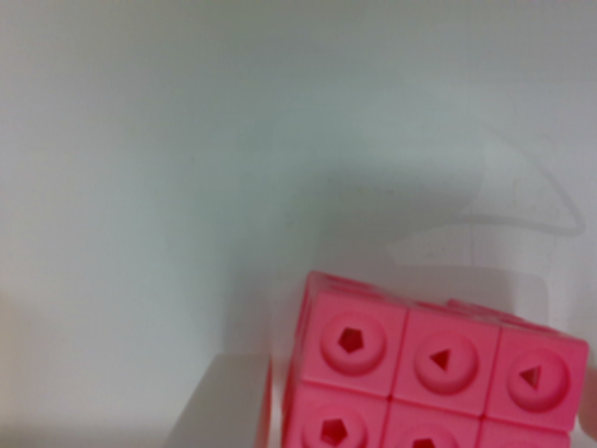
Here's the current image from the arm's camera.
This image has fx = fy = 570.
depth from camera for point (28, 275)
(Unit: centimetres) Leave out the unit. 15.4
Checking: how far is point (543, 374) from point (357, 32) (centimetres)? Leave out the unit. 9.8
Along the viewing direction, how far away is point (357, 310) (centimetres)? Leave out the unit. 12.1
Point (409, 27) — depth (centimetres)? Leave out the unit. 15.7
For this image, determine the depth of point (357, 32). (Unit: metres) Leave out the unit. 0.157
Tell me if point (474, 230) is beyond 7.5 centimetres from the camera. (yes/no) yes
